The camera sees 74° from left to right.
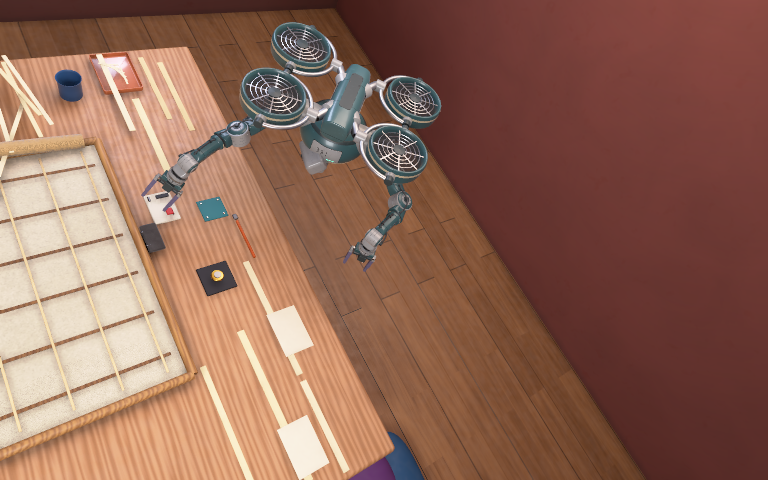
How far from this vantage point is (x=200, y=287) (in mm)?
1932

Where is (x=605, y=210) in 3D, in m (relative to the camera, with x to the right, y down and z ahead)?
(1.204, -0.160, 2.792)

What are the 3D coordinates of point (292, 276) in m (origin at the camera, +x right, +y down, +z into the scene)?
(-0.373, 0.149, 2.093)

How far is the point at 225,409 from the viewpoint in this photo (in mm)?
1749

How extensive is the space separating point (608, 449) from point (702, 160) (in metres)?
1.78

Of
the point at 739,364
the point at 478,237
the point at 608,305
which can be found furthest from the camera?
the point at 478,237

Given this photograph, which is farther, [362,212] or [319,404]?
[362,212]

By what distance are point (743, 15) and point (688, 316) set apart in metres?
1.39

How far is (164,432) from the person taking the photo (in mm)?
1649

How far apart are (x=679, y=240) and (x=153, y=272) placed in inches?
93.50

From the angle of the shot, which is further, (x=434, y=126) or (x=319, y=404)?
(x=434, y=126)

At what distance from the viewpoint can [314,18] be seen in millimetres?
4129

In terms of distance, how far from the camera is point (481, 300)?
3.30 meters

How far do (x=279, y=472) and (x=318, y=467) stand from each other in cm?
13.3

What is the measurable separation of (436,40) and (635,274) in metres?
1.96

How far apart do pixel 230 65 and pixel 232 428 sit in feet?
8.66

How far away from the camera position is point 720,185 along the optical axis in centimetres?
229.7

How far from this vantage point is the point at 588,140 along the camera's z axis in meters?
2.76

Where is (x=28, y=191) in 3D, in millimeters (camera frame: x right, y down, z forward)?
(-1290, -176, 1863)

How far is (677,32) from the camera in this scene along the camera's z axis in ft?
7.43

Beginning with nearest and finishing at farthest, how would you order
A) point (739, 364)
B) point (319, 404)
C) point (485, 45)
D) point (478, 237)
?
point (319, 404)
point (739, 364)
point (485, 45)
point (478, 237)

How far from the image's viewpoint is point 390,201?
2.09 metres

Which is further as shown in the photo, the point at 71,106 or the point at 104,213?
the point at 71,106
